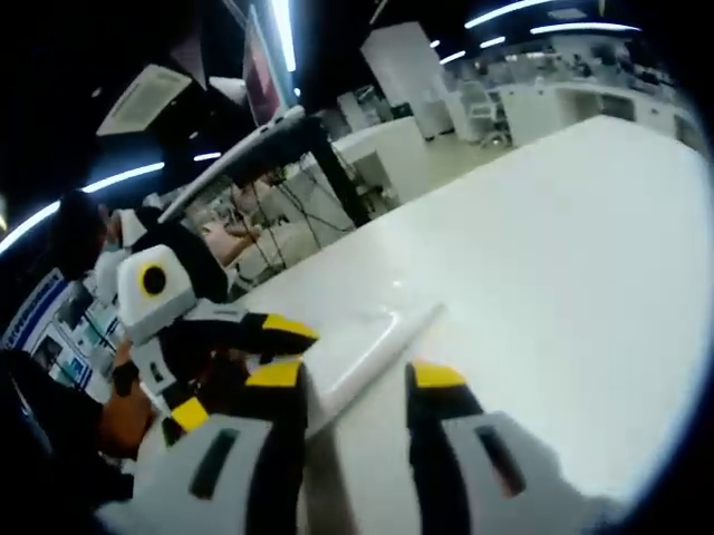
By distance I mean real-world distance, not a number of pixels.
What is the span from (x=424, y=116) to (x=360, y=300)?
4.671 meters

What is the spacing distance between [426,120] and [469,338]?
4.708 meters

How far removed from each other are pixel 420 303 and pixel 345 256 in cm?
12.7

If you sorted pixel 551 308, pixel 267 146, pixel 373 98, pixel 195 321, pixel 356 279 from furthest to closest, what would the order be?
pixel 373 98, pixel 267 146, pixel 356 279, pixel 195 321, pixel 551 308

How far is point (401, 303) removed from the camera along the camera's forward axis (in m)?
0.174

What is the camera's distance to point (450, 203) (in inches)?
10.01

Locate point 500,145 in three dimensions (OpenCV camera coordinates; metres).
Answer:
(1.882, -1.549, 2.345)

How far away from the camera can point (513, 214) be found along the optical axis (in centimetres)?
18.4

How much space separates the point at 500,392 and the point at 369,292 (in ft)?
0.443

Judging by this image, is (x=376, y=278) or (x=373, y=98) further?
(x=373, y=98)

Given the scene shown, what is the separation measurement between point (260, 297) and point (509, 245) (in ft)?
0.974

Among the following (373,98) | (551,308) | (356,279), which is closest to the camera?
(551,308)

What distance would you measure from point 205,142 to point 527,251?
6.094 metres

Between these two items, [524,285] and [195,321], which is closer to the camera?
[524,285]

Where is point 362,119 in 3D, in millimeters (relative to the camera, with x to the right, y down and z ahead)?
(124, -3075, 4319)

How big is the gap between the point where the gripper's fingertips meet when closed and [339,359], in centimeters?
3.2

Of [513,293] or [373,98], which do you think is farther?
[373,98]

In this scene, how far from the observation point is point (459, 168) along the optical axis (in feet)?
7.540

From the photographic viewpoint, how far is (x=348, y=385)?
129mm

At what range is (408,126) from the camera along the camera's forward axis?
1464mm

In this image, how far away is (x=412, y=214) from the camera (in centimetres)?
27.7

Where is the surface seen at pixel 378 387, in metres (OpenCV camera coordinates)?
(0.014, 0.075, 0.127)

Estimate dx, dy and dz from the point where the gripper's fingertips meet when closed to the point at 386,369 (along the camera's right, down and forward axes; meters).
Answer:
(0.008, 0.011, 0.008)

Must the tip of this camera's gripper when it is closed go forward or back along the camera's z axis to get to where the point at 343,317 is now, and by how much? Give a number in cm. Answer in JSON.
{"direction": "forward", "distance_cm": 6.5}

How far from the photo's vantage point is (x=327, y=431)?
11.5 centimetres

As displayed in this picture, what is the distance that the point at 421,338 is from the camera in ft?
0.464

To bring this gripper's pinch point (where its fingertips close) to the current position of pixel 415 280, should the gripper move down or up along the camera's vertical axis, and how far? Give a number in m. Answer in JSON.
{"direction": "up", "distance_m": 0.042}
